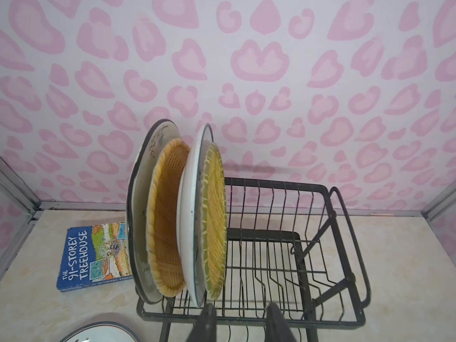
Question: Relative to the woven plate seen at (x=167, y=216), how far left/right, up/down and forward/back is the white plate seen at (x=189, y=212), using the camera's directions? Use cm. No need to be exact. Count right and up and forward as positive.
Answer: [3, 1, -5]

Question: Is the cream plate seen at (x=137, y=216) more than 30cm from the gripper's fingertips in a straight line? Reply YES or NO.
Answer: NO

